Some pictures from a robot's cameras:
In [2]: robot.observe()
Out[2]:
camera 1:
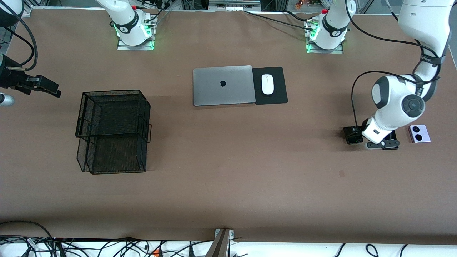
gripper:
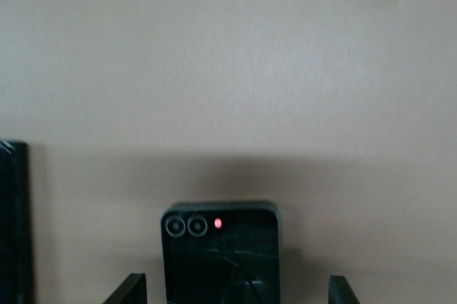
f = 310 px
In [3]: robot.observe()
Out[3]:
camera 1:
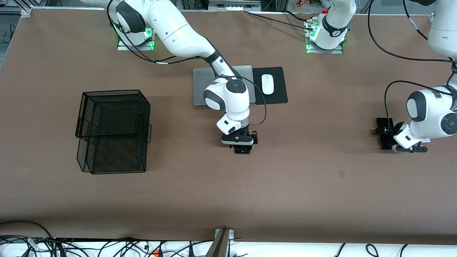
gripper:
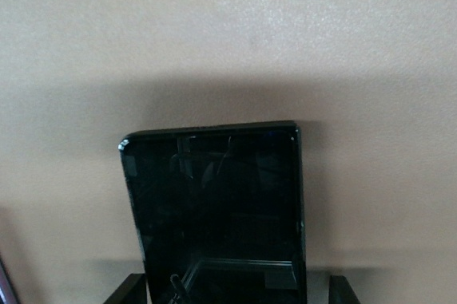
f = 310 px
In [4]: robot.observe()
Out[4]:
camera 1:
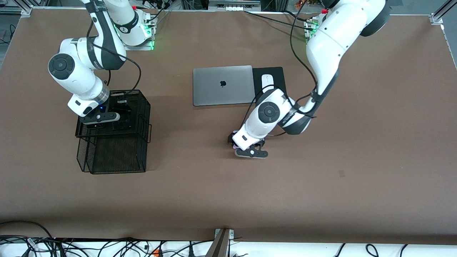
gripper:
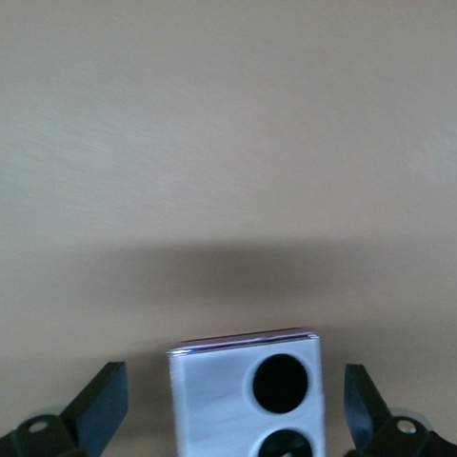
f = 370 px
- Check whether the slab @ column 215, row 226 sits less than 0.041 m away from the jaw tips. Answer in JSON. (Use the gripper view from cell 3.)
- {"result": false}
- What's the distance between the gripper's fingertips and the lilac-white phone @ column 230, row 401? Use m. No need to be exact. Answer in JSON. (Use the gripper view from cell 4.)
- {"result_m": 0.02}
